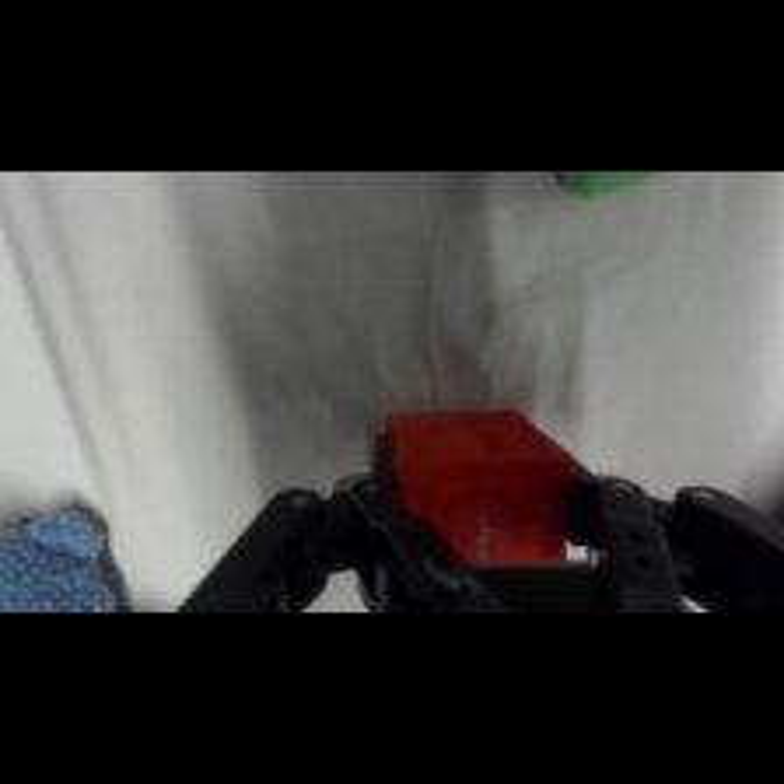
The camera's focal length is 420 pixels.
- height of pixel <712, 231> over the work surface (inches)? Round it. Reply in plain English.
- Relative to the work surface, the height of pixel <712, 231> is 0 inches.
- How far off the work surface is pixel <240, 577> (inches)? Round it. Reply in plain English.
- Measured up from the work surface, pixel <240, 577> is at 4 inches.
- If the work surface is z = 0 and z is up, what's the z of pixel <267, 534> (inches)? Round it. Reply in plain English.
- Pixel <267, 534> is 3 inches above the work surface.
